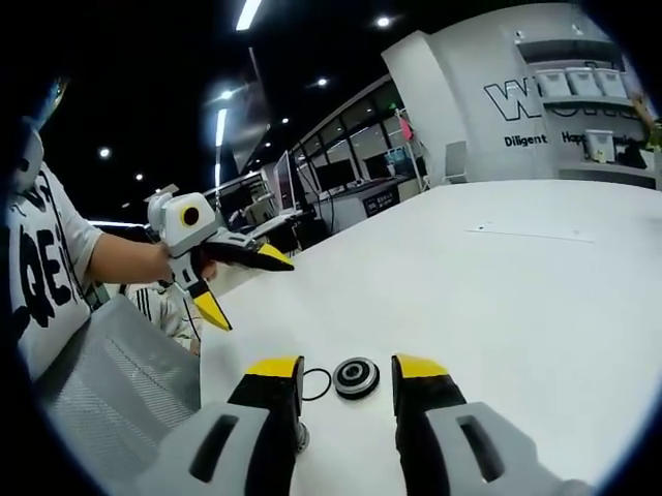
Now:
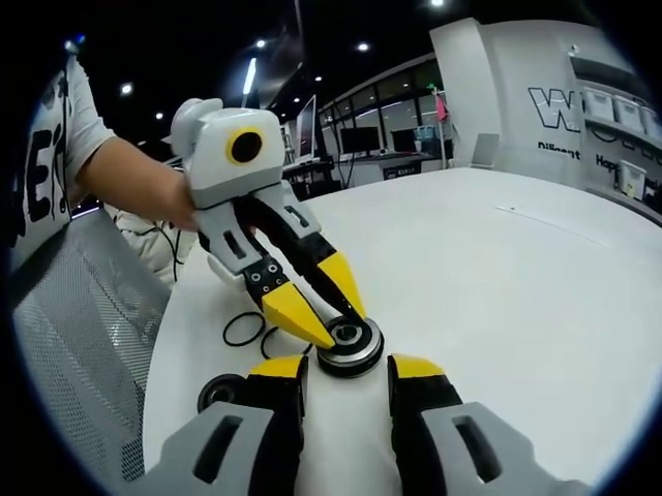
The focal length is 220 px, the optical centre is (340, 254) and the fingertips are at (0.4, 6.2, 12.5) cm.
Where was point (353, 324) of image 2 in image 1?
[356, 364]
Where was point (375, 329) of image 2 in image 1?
[372, 365]
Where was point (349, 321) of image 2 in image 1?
[352, 363]
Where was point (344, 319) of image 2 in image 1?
[349, 362]
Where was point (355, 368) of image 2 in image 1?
[361, 393]
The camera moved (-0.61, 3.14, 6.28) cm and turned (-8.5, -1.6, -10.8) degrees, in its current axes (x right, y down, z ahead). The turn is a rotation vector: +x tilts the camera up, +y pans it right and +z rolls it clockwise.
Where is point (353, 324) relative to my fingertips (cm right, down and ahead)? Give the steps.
Match in image 1: (356, 364)
Lens distortion: too large to triangulate
Depth by eye ~ 13.7 cm
Right of the camera ~ 0.8 cm
Down from the camera ~ 4.6 cm
From the fingertips = (right, down, depth) - fingertips = (0.8, 4.6, 13.7) - (0.4, 6.2, 12.5) = (0.4, -1.6, 1.2) cm
Is that point where the fingertips would close? maybe
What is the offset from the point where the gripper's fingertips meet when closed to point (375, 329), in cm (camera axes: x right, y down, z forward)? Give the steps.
Match in image 1: (372, 365)
Lens distortion: too large to triangulate
Depth by eye ~ 13.3 cm
Right of the camera ~ 2.2 cm
Down from the camera ~ 4.7 cm
From the fingertips = (right, down, depth) - fingertips = (2.2, 4.7, 13.3) - (0.4, 6.2, 12.5) = (1.8, -1.5, 0.8) cm
Is that point where the fingertips would close? maybe
